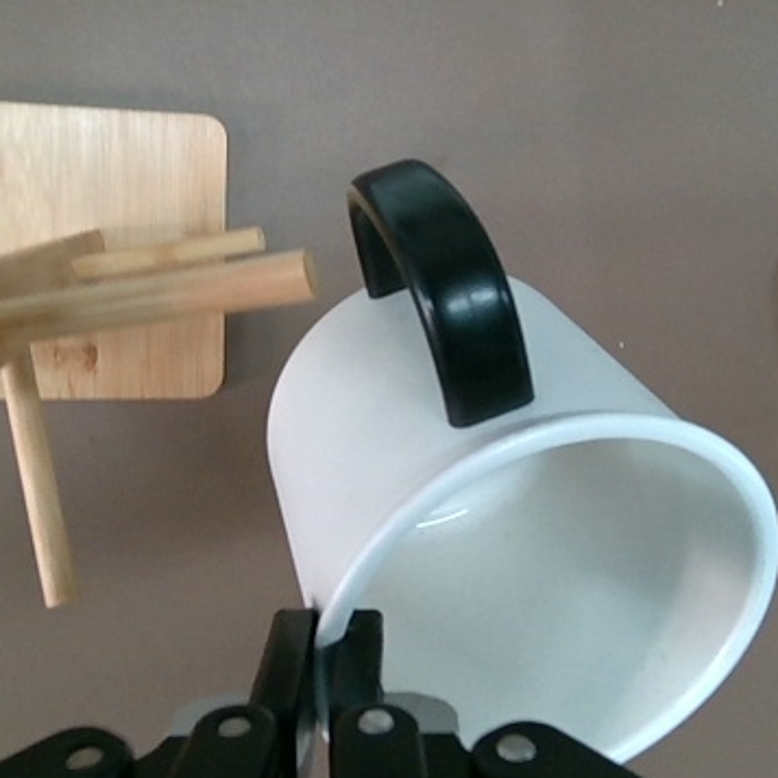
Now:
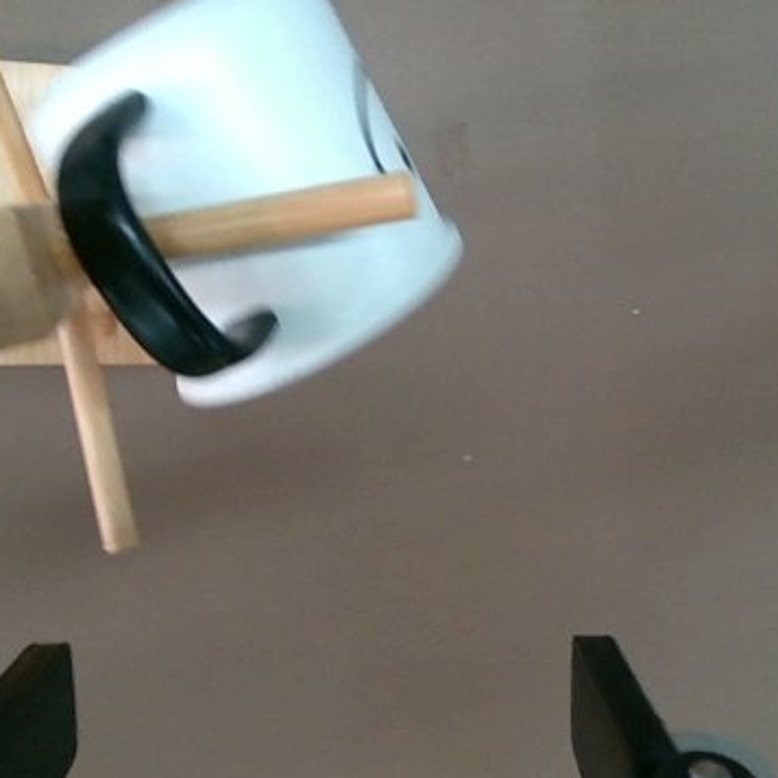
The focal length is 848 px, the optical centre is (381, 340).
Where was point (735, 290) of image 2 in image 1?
[723, 323]
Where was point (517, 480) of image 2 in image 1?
hidden
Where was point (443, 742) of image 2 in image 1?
out of view
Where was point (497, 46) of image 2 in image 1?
[478, 81]
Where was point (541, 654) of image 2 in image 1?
hidden
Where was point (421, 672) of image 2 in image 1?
hidden
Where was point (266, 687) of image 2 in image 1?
hidden
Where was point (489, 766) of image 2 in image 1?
out of view
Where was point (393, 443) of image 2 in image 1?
hidden
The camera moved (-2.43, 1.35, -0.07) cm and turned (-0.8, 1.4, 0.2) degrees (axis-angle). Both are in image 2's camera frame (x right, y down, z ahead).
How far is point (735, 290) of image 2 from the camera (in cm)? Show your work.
Match in image 1: (723, 323)
Lens distortion: small
With the camera's turn undone = (723, 323) rotated by (0.8, -1.4, -0.2) degrees = (699, 310)
Parallax in x = 699 - 735 = -36 px
Pixels from centre = 699 - 381 = 318 px
Depth = (focal length * move right - pixels from centre * move ahead) / parallax = (848 * (-2.43) - 318 * (-0.07)) / (-36) = (-2060.64 - (-22.26)) / (-36) = -2038.38 / (-36) = 56.6 cm
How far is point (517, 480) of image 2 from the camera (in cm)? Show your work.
Match in image 1: hidden, so can't triangulate
Depth ~ 55.7 cm
